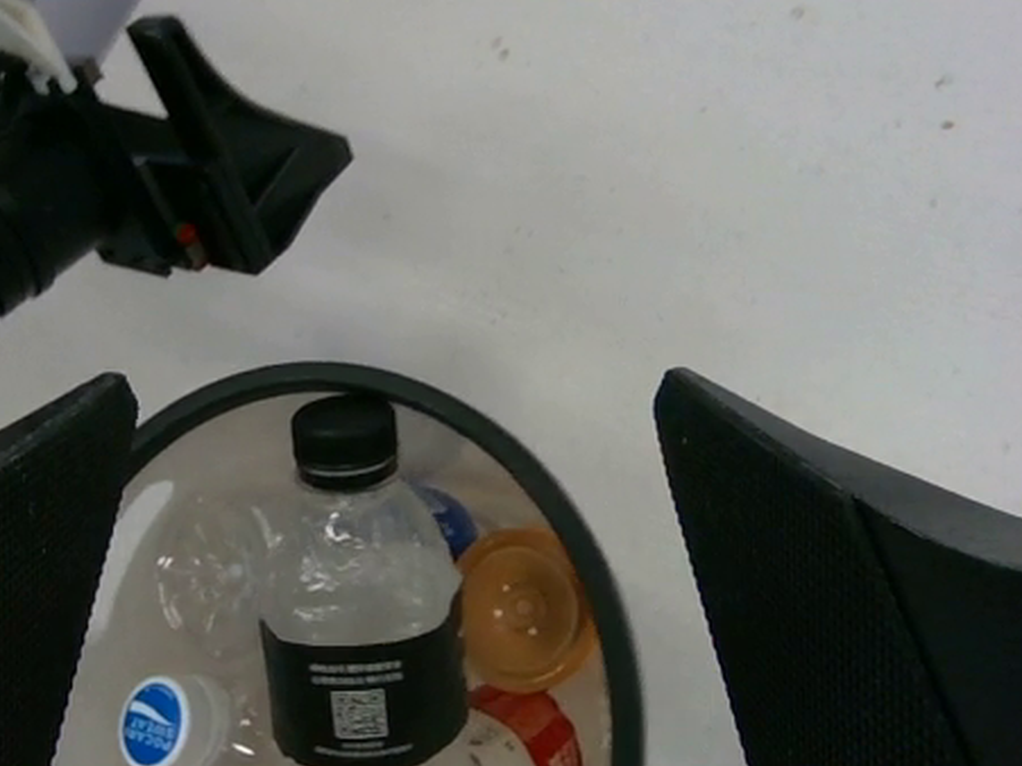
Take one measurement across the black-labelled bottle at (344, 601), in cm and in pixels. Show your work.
Physical size ~ 5.7 cm
Opposite edges: (264, 607), (458, 593)
Size in pixels = sqrt((458 - 264)**2 + (607 - 593)**2) = 195 px
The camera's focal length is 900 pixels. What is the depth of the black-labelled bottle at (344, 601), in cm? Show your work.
Depth = focal length * physical size / size in pixels = 900 * 5.7 / 195 = 26.3 cm
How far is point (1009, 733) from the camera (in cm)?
6.4
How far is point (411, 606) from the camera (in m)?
0.253
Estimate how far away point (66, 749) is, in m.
0.285
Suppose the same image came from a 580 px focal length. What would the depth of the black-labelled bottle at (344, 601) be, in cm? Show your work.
Depth = focal length * physical size / size in pixels = 580 * 5.7 / 195 = 17.0 cm
